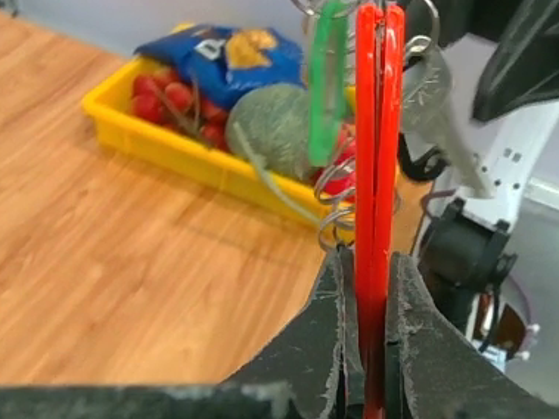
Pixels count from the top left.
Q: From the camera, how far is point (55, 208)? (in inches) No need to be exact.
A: 29 inches
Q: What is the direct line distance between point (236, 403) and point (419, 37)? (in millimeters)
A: 187 millimeters
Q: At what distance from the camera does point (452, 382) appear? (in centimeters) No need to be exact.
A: 8 centimeters
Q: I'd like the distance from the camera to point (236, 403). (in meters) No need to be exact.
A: 0.03 meters
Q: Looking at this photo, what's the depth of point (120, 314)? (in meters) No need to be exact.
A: 0.65 meters
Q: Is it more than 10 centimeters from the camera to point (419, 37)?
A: yes
